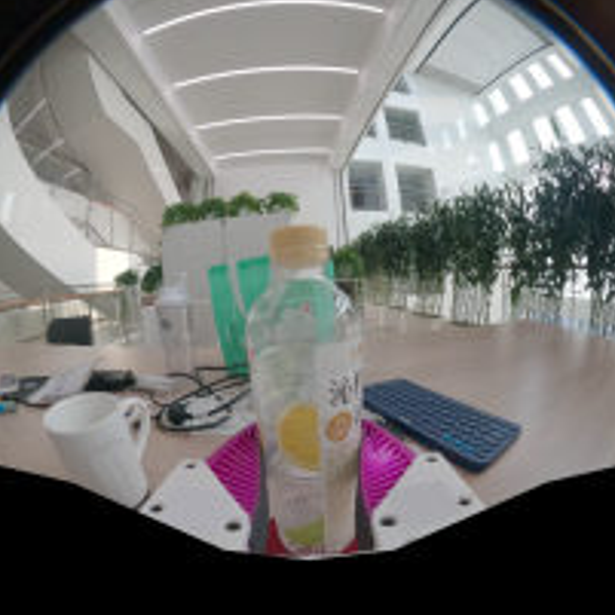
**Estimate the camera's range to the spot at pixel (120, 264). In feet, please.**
Along the camera's viewing axis, the spot at pixel (120, 264) is 14.9 feet out.

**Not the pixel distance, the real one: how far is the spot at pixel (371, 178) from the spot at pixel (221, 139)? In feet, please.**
Straight-line distance, the spot at pixel (371, 178) to the spot at pixel (221, 139): 15.9 feet.

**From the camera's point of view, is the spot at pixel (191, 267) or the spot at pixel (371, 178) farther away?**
Seen from the camera, of the spot at pixel (371, 178) and the spot at pixel (191, 267) the further one is the spot at pixel (371, 178).

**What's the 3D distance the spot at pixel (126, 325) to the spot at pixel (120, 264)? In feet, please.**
The spot at pixel (126, 325) and the spot at pixel (120, 264) are 7.9 feet apart.

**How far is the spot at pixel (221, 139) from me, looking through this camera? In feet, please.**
The distance between the lens and the spot at pixel (221, 139) is 22.8 feet.

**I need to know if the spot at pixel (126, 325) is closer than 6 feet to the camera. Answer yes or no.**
No

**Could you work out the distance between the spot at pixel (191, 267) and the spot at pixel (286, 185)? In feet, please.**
In the real scene, the spot at pixel (191, 267) and the spot at pixel (286, 185) are separated by 19.5 feet, point to point.

